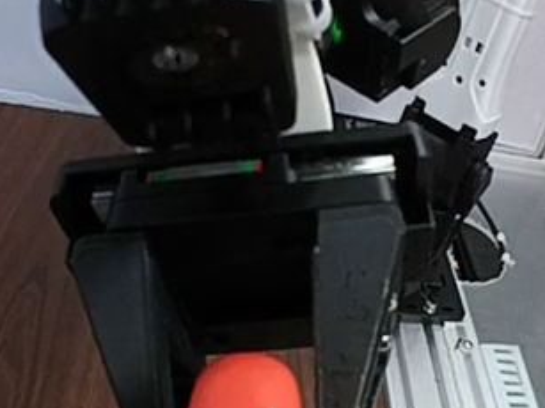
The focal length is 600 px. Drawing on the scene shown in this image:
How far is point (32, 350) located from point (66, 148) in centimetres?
25.5

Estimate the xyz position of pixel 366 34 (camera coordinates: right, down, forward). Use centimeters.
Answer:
(3.6, -6.4, 21.9)

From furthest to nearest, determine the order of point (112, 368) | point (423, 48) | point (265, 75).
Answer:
1. point (423, 48)
2. point (112, 368)
3. point (265, 75)

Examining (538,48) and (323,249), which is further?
(538,48)

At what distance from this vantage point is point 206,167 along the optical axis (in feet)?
0.486

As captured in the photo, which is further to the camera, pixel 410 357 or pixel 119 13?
pixel 410 357

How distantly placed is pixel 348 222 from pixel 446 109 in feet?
1.113

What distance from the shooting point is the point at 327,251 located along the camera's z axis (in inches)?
5.04

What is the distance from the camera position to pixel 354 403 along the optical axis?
0.117 meters

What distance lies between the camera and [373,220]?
0.131 metres

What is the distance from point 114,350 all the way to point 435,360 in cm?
38.9

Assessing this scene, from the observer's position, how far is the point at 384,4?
21.3 centimetres

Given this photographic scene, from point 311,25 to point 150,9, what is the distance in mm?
54

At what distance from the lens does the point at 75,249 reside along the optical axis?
0.136 m

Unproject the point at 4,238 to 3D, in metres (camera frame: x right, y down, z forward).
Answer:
(-0.229, 0.033, 0.477)

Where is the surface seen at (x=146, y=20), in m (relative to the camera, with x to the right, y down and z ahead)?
(-0.017, -0.024, 0.075)

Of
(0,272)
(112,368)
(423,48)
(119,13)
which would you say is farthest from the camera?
(0,272)

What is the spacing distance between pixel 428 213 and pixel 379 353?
48 mm

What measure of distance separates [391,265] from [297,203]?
0.084 ft

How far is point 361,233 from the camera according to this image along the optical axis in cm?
13.0

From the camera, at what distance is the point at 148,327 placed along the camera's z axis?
0.126 meters

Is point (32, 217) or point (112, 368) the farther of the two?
point (32, 217)

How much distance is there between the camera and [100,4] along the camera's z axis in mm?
72
